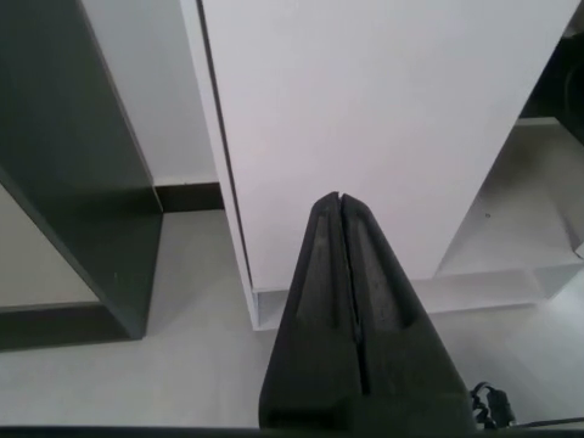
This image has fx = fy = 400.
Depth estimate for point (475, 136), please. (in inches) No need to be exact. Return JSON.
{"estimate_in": 13}

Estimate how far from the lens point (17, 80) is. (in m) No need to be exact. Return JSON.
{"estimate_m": 0.35}

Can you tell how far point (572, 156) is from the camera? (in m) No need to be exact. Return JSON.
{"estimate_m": 0.54}

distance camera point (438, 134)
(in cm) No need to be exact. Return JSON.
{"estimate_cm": 33}

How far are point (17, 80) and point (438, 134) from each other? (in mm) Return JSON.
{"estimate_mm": 363}

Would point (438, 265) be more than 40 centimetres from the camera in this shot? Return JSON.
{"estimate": true}

